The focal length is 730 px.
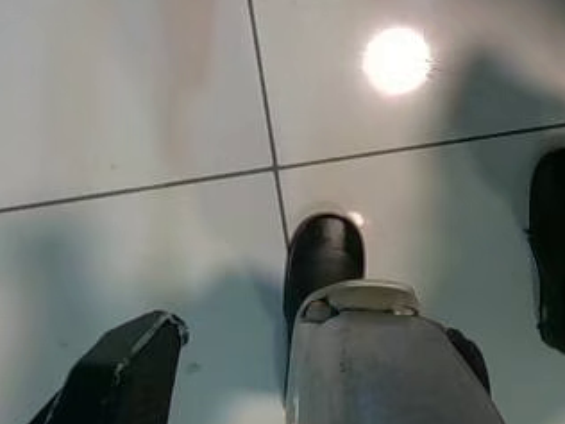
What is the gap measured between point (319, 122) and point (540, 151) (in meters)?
0.197

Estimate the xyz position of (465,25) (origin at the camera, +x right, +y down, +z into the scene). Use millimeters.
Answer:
(156, -159, 612)

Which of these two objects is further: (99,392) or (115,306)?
(115,306)

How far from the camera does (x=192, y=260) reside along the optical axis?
2.038 ft

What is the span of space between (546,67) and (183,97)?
312mm

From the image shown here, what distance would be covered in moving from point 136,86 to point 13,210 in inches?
5.66

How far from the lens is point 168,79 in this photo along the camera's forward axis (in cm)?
60.8

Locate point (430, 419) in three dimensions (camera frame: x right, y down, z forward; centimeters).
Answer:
(3.7, 5.3, 17.9)

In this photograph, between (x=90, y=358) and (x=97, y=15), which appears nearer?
(x=90, y=358)

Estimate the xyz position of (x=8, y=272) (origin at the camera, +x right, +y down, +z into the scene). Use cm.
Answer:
(-22.7, 5.1, 61.6)

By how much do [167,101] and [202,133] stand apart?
0.127ft

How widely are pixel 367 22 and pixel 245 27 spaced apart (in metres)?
0.102

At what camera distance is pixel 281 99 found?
2.013ft

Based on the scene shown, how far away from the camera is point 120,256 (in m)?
0.618

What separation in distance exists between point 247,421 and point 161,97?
0.287 metres

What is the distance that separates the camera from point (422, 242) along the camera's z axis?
627 millimetres

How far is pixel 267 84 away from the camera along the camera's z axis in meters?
0.612

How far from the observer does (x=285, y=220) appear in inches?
24.46

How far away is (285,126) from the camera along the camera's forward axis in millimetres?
616

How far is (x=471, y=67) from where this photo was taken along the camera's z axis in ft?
2.018
